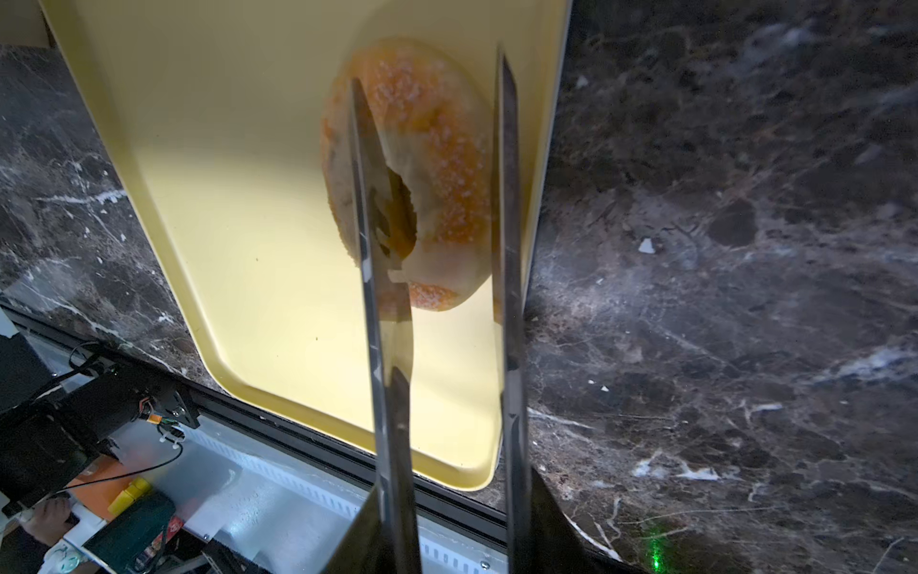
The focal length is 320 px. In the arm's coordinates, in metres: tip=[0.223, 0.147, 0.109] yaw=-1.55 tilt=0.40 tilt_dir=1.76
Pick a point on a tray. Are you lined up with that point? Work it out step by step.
Tray: pixel (205, 78)
Where the gripper would land: (526, 308)
Error right in the image ≈ -0.173 m
Error up in the image ≈ 0.098 m
Image right, in the arm's axes = (cos(yaw), sin(yaw)) = (cos(-1.55), sin(-1.55)) = (0.021, -1.000)
Image up, in the arm's axes = (-sin(yaw), cos(yaw)) = (1.000, 0.021)
Move = error right × image right + error up × image up = -0.173 × (0.021, -1.000) + 0.098 × (1.000, 0.021) = (0.094, 0.175) m
Target = tip + move = (0.223, 0.147) + (0.094, 0.175) = (0.317, 0.322) m
Distance to move = √(0.094² + 0.175²) = 0.199 m
Lined up (within 0.02 m)? 0.199 ≥ 0.02, so no
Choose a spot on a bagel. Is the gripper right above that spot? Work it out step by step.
Bagel: pixel (431, 112)
Where the gripper would land: (526, 308)
Error right in the image ≈ -0.031 m
Error up in the image ≈ 0.087 m
Image right, in the arm's axes = (cos(yaw), sin(yaw)) = (cos(-1.55), sin(-1.55)) = (0.021, -1.000)
Image up, in the arm's axes = (-sin(yaw), cos(yaw)) = (1.000, 0.021)
Move = error right × image right + error up × image up = -0.031 × (0.021, -1.000) + 0.087 × (1.000, 0.021) = (0.086, 0.033) m
Target = tip + move = (0.223, 0.147) + (0.086, 0.033) = (0.309, 0.180) m
Distance to move = √(0.086² + 0.033²) = 0.092 m
Lined up (within 0.02 m)? 0.092 ≥ 0.02, so no
